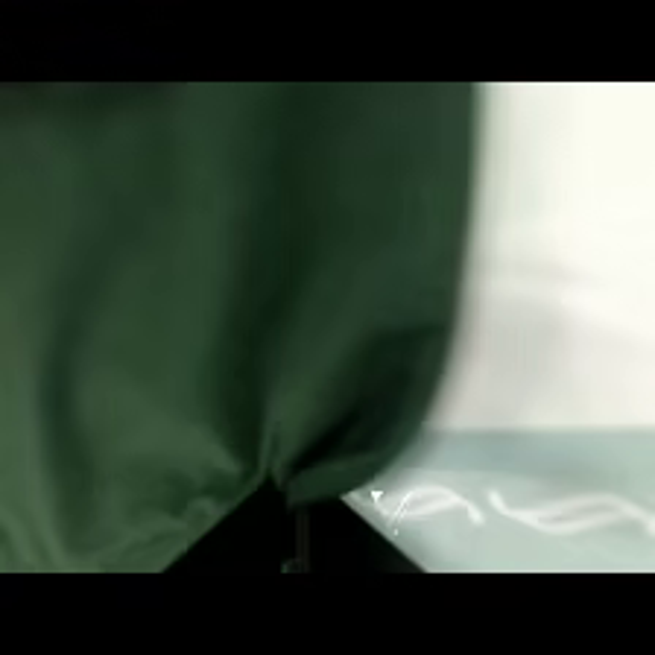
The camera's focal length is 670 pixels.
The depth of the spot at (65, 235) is 173 millimetres.
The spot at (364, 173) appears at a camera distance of 133 millimetres.
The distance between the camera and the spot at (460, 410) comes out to 151 millimetres.
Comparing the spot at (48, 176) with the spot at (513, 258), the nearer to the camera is the spot at (513, 258).
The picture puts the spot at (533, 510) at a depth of 154 millimetres.
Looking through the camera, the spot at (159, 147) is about 152 millimetres away.
